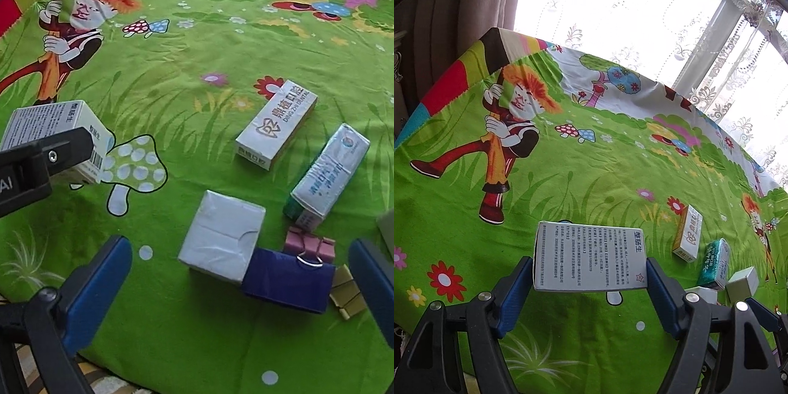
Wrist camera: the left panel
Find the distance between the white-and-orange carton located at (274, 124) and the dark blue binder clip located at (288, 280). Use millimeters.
111 mm

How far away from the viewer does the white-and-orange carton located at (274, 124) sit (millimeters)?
190 mm

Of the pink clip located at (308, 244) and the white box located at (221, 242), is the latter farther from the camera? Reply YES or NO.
NO

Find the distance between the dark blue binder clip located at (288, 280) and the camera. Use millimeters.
138 mm

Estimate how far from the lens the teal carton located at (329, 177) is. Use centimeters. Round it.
15 cm

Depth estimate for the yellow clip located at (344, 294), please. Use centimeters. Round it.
14 cm

